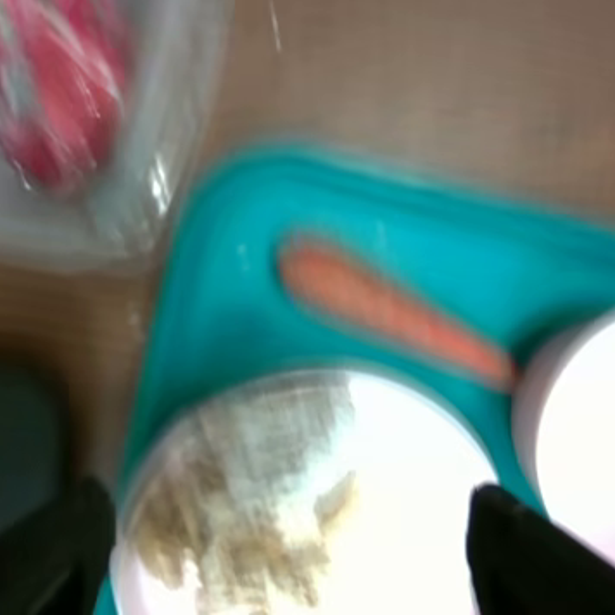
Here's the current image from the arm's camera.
side-to-side offset of the orange carrot at (330, 280) from fingertips
Answer: Right: 1.7 centimetres.
For alignment with the red shiny snack wrapper at (54, 33), what lateral step should the arm take?
Answer: Left: 9.5 centimetres.
Please tell me how far I should go up or down in the tool frame to center on the red shiny snack wrapper at (54, 33).
Answer: Up: 7.2 centimetres.
What's the approach-axis offset to the orange carrot at (330, 280) from the fingertips?
Answer: 14.9 centimetres.
